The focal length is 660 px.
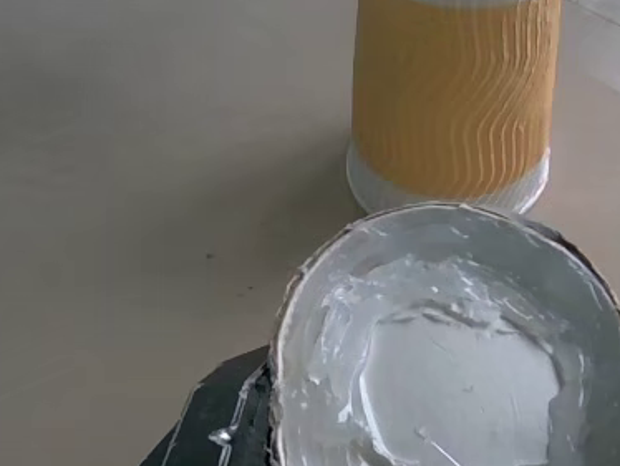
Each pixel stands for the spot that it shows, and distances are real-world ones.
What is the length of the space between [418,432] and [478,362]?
1.4cm

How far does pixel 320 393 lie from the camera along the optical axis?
0.286 ft

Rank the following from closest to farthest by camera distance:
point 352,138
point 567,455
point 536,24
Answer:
point 567,455
point 536,24
point 352,138

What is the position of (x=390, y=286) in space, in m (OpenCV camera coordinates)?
(0.012, 0.008, 0.098)

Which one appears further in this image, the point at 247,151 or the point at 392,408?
the point at 247,151

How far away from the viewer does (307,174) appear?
0.238m

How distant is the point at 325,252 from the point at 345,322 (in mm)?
11

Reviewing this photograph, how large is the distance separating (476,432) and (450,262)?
2.8cm

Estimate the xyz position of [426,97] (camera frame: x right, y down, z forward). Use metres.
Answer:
(0.033, -0.038, 0.185)

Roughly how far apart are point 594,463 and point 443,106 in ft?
0.412

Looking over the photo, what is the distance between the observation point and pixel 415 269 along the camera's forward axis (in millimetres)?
100

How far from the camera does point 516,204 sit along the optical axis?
0.693ft

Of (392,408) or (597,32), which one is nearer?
(392,408)

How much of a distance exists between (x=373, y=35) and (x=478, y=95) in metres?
0.034

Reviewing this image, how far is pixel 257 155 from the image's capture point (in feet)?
0.805

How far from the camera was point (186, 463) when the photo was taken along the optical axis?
7.0cm

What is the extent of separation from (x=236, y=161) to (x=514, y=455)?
180 millimetres

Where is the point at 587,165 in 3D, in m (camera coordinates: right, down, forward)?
(0.100, -0.025, 0.228)

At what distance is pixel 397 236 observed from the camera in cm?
10.2

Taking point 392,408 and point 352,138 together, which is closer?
point 392,408

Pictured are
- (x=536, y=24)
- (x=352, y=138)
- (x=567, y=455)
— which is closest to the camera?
(x=567, y=455)

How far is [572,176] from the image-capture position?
0.225 meters

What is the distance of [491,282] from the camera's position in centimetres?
9.8
